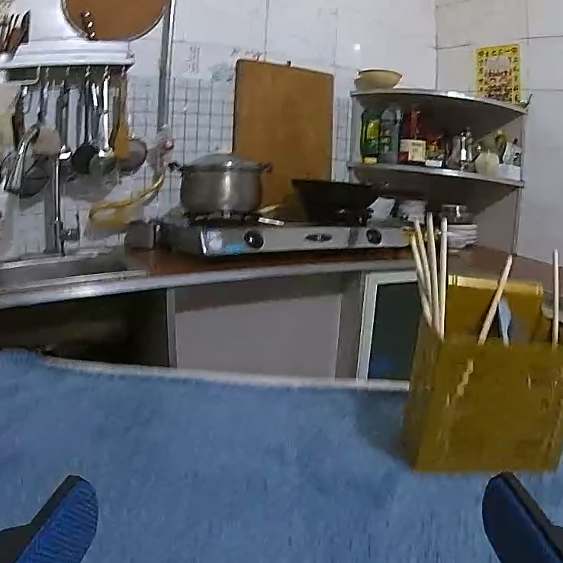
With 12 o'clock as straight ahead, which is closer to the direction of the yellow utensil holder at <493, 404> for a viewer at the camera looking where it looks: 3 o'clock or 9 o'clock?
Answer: 3 o'clock
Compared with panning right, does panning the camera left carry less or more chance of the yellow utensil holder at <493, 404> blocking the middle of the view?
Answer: less
